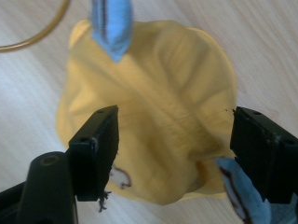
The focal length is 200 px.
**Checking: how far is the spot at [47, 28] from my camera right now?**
about 22.0 cm

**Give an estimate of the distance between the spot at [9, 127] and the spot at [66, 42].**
about 10.8 cm

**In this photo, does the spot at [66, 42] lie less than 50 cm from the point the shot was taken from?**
yes

